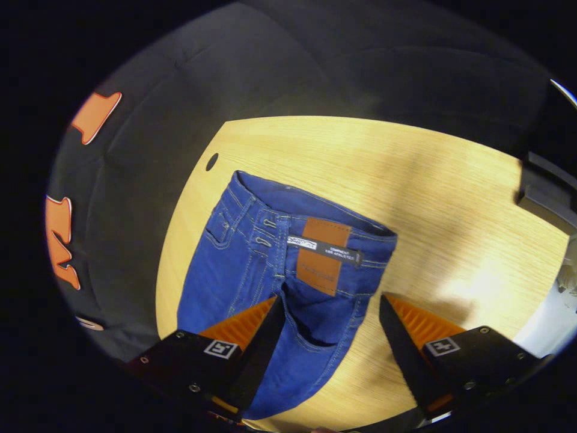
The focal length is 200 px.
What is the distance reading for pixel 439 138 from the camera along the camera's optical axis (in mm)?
138

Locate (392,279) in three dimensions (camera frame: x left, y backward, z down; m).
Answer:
(-0.084, -0.135, 0.061)

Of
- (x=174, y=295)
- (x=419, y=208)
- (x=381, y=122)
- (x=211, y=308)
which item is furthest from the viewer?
(x=174, y=295)

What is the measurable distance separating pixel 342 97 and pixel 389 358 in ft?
2.461

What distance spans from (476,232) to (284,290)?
0.607 feet

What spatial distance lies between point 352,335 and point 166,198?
63.4 cm

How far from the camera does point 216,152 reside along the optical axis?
0.482 meters

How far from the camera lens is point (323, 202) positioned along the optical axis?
0.652 ft

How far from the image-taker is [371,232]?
156 millimetres

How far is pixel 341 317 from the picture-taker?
0.454 feet

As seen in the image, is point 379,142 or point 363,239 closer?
point 363,239

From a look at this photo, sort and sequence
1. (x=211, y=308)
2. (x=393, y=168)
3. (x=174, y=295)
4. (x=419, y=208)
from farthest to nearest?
1. (x=174, y=295)
2. (x=211, y=308)
3. (x=393, y=168)
4. (x=419, y=208)

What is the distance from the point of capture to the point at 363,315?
0.134m

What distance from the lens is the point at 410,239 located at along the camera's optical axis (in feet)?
0.445

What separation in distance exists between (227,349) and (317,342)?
111 millimetres

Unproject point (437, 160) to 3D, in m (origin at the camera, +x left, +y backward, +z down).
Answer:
(-0.138, -0.136, -0.063)

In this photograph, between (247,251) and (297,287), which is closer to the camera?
(297,287)

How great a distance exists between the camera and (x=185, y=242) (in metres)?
0.429

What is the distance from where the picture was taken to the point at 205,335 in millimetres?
84

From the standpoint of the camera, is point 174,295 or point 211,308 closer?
point 211,308

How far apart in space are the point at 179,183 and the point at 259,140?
14.43 inches

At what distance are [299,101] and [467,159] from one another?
59.0 cm

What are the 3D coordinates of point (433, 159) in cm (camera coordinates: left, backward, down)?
(-13.5, -13.9, -6.5)
